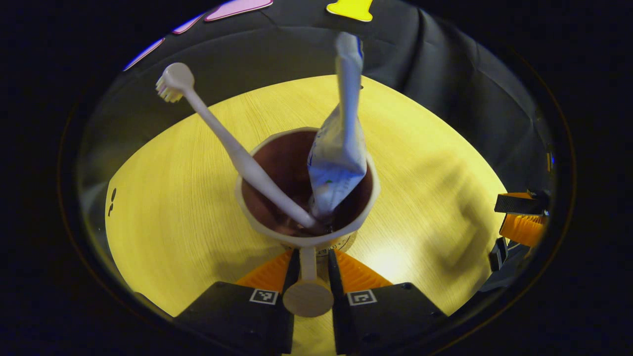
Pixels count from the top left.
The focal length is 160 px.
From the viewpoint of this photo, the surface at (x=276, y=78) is 363 mm away.
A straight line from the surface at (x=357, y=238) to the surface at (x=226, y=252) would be 164 mm long.
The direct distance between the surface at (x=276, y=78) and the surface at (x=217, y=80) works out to 176 mm.
